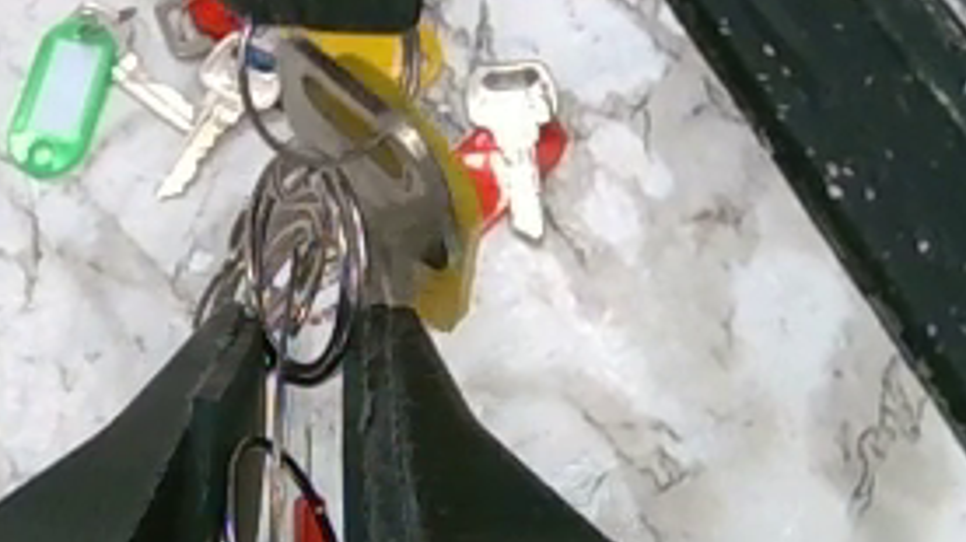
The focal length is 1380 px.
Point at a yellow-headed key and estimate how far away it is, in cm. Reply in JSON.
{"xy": [393, 169], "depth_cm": 15.0}
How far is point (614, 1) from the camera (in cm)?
39.4
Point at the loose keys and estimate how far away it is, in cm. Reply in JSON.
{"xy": [512, 134], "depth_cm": 37.2}
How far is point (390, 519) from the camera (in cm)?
8.9
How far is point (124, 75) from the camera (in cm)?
38.6
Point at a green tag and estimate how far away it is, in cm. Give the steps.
Location: (68, 89)
Edges: (37, 175), (91, 12)
Apparent size = sqrt((91 - 37)^2 + (175 - 12)^2) = 172 px
Real size: about 5.1 cm
Distance from the camera = focal length * real size / apparent size = 1380 * 5.1 / 172 = 40.9 cm
